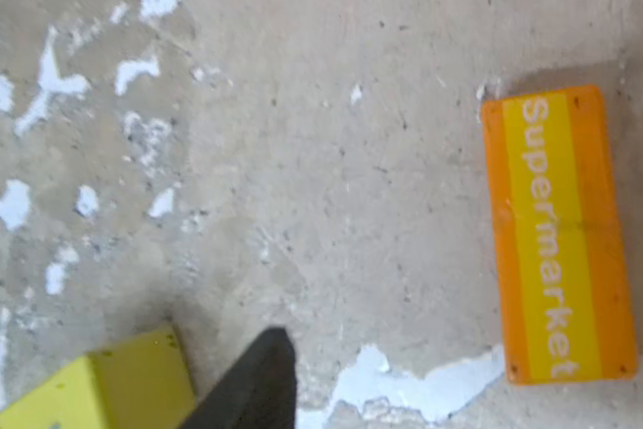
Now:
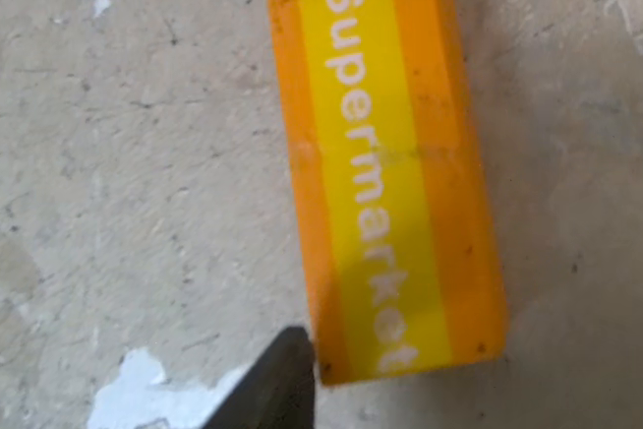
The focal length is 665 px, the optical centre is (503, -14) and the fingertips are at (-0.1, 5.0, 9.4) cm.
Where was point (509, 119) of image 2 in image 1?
out of view
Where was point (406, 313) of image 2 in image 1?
[570, 338]
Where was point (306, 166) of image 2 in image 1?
[504, 228]
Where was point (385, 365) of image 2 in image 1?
[555, 373]
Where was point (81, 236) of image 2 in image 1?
[334, 259]
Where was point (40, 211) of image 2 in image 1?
[307, 237]
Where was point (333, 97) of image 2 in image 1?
[525, 181]
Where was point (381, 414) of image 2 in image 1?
[542, 413]
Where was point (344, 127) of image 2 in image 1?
[532, 202]
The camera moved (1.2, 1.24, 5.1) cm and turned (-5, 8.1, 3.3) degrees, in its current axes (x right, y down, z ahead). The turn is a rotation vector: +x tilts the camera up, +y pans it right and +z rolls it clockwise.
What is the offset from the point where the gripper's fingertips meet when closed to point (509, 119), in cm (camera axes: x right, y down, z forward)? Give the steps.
In image 1: out of view, so can't triangulate
Estimated depth: about 11.6 cm
Right of the camera = (x - centre x) * depth / focal length = (509 - 503) * 11.6 / 665 = 0.1 cm
Down from the camera = (y - centre y) * depth / focal length = (119 - (-14)) * 11.6 / 665 = 2.3 cm
From the fingertips = (right, down, depth) - fingertips = (0.1, 2.3, 11.6) - (-0.1, 5.0, 9.4) = (0.2, -2.7, 2.2) cm
Between the fingers? no
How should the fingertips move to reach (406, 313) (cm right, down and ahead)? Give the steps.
In image 1: (570, 338)
Lens distortion: small
Corrected for the turn = (570, 338) rotated by (5, -8.1, -3.3) degrees = (493, 263)
Disparity in x = 493 - 406 = 87 px
Pixels from centre = 493 - 503 = -10 px
Depth = (focal length * move right - pixels from centre * move ahead) / disparity = (665 * 1.2 - (-10) * 5.1) / 87 = (798 - (-51)) / 87 = 849 / 87 = 9.8 cm
Right of the camera: about -1.4 cm
Down from the camera: about 4.5 cm
From the fingertips = (right, down, depth) - fingertips = (-1.4, 4.5, 9.8) - (-0.1, 5.0, 9.4) = (-1.3, -0.5, 0.4) cm
Between the fingers? maybe
